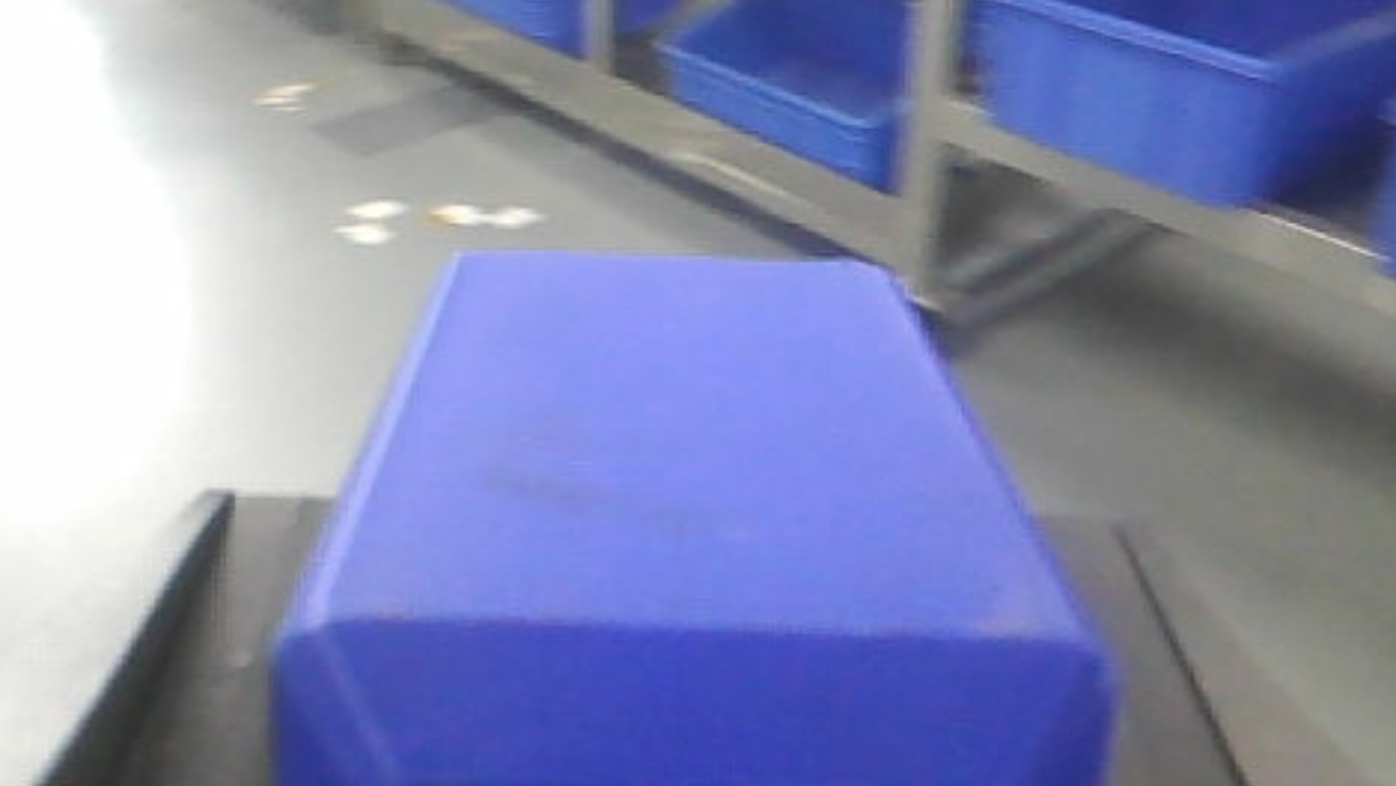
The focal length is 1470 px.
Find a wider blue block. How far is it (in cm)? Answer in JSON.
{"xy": [695, 686], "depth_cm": 7.4}
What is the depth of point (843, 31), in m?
2.16
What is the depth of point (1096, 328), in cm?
207.5
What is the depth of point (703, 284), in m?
0.12
